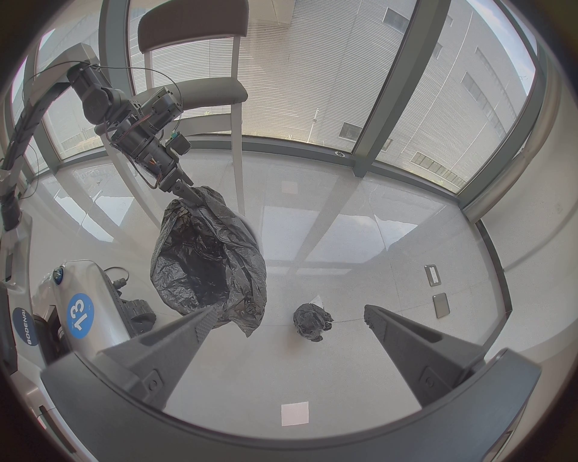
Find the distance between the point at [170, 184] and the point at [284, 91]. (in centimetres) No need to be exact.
80 centimetres.
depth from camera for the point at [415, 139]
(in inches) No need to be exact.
31 inches.
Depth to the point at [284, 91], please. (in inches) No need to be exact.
25 inches.
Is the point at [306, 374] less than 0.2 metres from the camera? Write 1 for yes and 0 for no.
0
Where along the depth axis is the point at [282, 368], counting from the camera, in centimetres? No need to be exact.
36 centimetres.
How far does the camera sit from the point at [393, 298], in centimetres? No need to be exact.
52 centimetres.
